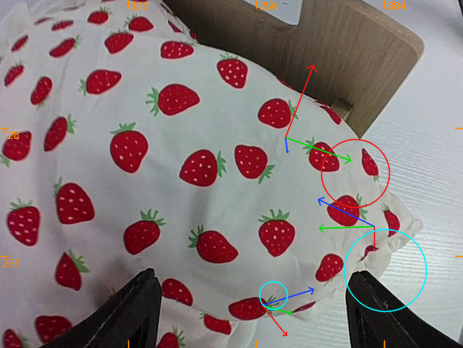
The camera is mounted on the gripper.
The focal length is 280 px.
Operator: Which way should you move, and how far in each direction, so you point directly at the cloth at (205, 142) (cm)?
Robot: 2.1 cm left, 3.9 cm up.
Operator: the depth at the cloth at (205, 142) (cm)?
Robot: 11.7 cm.
